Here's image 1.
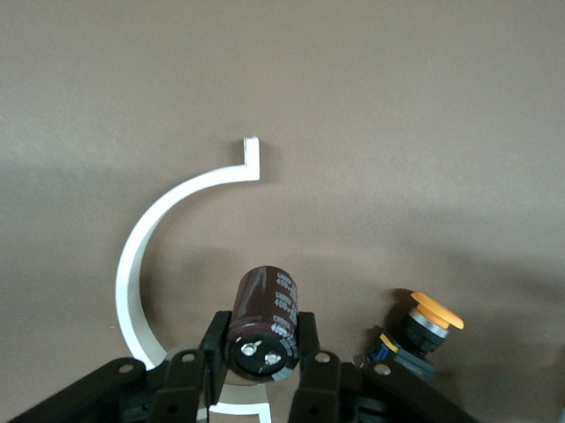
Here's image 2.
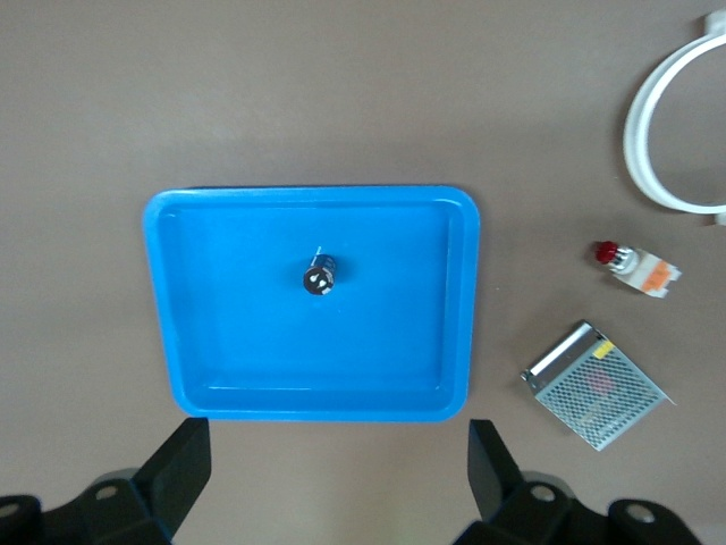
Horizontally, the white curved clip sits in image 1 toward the left.
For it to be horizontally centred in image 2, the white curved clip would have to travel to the left.
